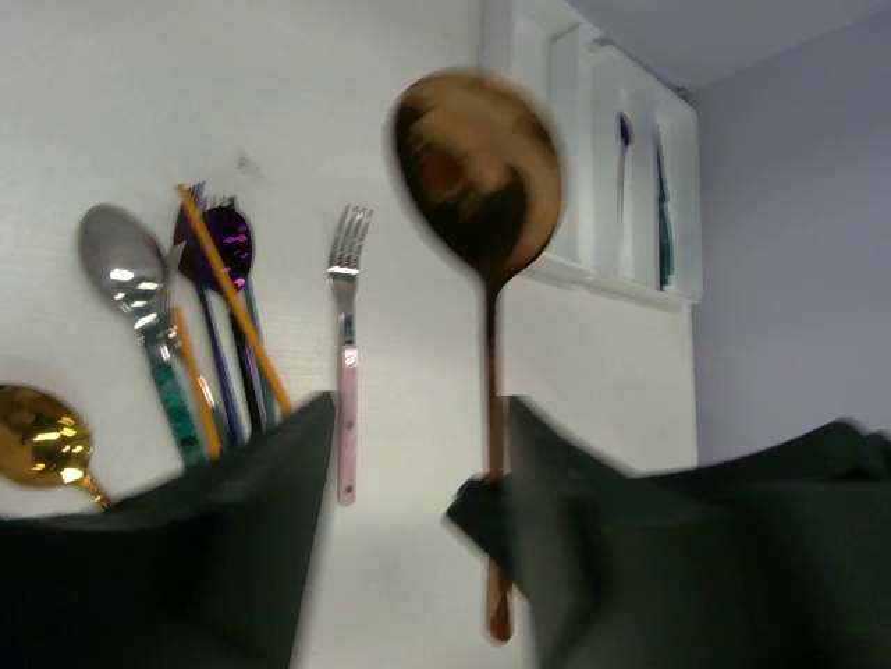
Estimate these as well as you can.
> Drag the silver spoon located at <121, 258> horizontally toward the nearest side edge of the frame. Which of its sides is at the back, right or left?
Right
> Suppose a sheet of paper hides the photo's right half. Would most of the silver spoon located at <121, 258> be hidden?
No
